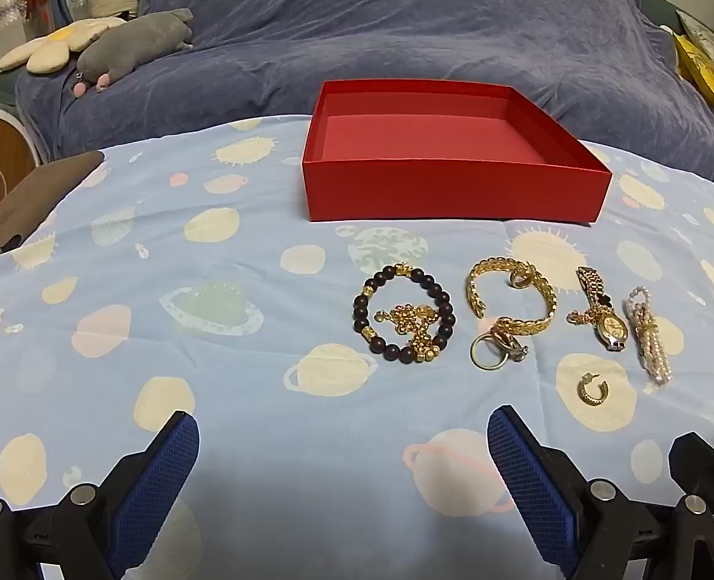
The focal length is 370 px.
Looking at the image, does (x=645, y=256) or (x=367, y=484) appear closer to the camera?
(x=367, y=484)

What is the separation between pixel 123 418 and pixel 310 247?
0.160 m

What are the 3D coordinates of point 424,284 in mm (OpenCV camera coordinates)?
(41, -3, 224)

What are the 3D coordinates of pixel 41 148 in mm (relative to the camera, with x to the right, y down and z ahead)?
(-961, -457, 790)

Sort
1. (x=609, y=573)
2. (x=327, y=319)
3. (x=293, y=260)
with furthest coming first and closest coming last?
(x=293, y=260), (x=327, y=319), (x=609, y=573)

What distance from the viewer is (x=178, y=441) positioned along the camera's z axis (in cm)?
9.4

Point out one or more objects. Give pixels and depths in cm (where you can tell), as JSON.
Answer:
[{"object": "dark beaded bracelet", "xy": [405, 317]}, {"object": "light blue tablecloth", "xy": [235, 269], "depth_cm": 23.8}, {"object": "pearl strand", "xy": [651, 338]}, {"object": "open red box", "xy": [457, 193], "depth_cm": 25.7}, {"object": "gold bangle", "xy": [514, 299]}, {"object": "gold watch", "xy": [608, 323], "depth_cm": 19.5}]

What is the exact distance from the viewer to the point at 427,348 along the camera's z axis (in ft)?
0.632

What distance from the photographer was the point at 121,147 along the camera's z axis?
42.8cm

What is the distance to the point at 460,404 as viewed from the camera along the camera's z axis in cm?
16.9

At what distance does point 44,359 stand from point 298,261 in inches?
7.50

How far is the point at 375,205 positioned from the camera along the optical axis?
0.265m

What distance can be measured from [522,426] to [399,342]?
0.104m

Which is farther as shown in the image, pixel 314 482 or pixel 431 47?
pixel 431 47

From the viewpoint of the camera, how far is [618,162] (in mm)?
382

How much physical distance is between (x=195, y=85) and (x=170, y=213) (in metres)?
0.697

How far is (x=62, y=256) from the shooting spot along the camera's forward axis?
0.847 ft

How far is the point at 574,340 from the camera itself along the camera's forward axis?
193mm
